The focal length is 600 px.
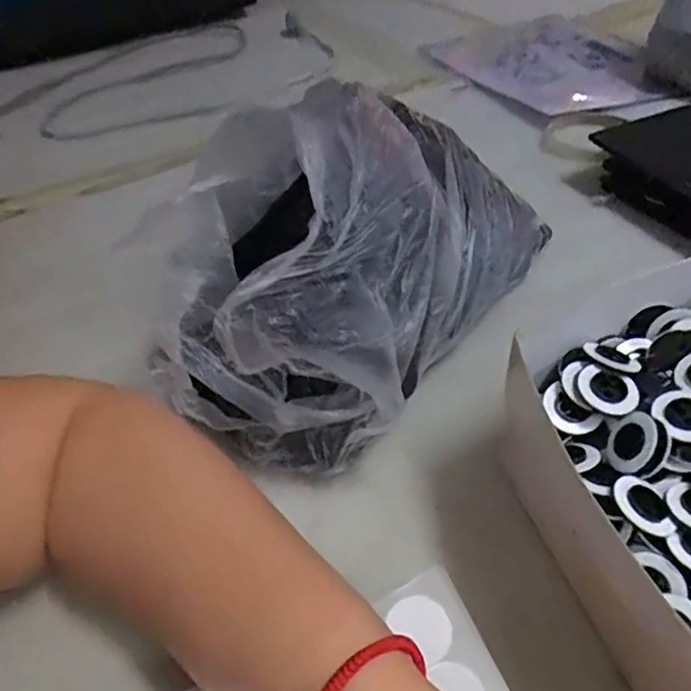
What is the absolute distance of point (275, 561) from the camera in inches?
8.67

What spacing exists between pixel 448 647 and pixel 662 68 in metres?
0.609

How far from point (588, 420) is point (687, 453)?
4.1cm

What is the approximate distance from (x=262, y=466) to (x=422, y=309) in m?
0.122

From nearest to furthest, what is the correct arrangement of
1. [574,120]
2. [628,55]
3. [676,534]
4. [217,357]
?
[676,534] → [217,357] → [574,120] → [628,55]

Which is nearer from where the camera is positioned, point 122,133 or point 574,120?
point 574,120

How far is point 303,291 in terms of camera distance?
9.91 inches

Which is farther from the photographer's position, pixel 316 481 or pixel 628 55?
pixel 628 55

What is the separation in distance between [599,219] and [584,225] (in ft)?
0.045

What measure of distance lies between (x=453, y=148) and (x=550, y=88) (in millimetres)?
347

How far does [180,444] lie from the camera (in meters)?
0.281

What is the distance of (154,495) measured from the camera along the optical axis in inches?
10.81

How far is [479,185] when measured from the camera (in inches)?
15.12

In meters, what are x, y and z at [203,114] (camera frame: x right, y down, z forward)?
(-0.180, -0.292, 0.756)

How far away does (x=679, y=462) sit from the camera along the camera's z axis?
0.248m

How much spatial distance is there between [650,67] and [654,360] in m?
0.469

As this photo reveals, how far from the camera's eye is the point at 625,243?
1.664ft

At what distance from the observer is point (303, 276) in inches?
9.80

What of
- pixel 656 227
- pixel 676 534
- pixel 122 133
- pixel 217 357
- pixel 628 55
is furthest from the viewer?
pixel 122 133

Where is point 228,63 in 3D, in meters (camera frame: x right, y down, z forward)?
(-0.153, -0.370, 0.783)

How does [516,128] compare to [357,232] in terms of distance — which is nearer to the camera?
[357,232]

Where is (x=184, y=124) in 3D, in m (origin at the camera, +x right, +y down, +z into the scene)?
(-0.203, -0.279, 0.754)

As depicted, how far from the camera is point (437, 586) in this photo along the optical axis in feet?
0.849
